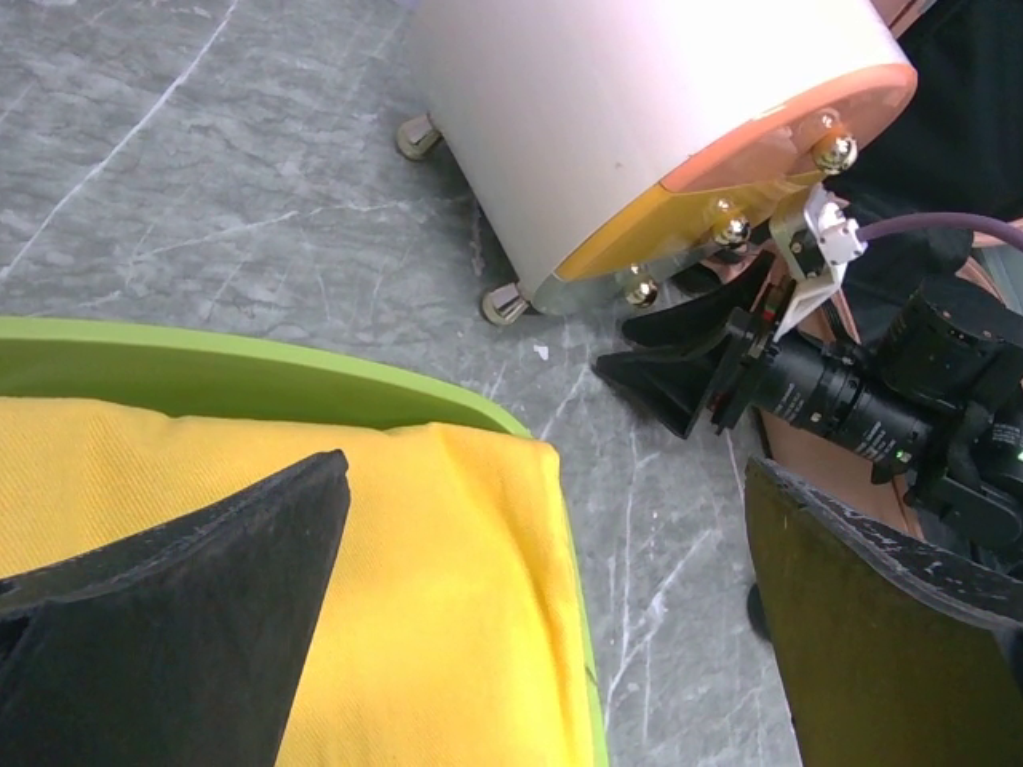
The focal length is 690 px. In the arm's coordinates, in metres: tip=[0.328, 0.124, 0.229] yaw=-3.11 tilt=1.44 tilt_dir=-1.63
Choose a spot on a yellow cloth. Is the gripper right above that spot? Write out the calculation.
Yellow cloth: pixel (443, 683)
Going straight down, the gripper lands at: (270, 624)
Offset right in the image ≈ 0.047 m
Offset up in the image ≈ -0.029 m
Image right, in the arm's axes = (cos(yaw), sin(yaw)) = (cos(-3.11), sin(-3.11)) = (-1.000, -0.032)
Image up, in the arm's axes = (-sin(yaw), cos(yaw)) = (0.032, -1.000)
Move = offset right · image right + offset up · image up = 0.047 · (-1.000, -0.032) + (-0.029) · (0.032, -1.000) = (-0.048, 0.027) m
New position = tip + move = (0.328, 0.124) + (-0.048, 0.027) = (0.280, 0.151) m
Distance to move = √((-0.048)² + 0.027²) = 0.055 m
Lined up (within 0.02 m)? 0.055 ≥ 0.02, so no
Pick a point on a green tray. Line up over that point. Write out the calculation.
Green tray: pixel (175, 371)
Going straight down, the gripper lands at: (270, 624)
Offset right in the image ≈ -0.070 m
Offset up in the image ≈ 0.067 m
Image right, in the arm's axes = (cos(yaw), sin(yaw)) = (cos(-3.11), sin(-3.11)) = (-1.000, -0.032)
Image up, in the arm's axes = (-sin(yaw), cos(yaw)) = (0.032, -1.000)
Move = offset right · image right + offset up · image up = -0.070 · (-1.000, -0.032) + 0.067 · (0.032, -1.000) = (0.072, -0.065) m
New position = tip + move = (0.328, 0.124) + (0.072, -0.065) = (0.400, 0.059) m
Distance to move = √(0.072² + (-0.065)²) = 0.097 m
Lined up before moving (within 0.02 m)? 0.097 ≥ 0.02, so no
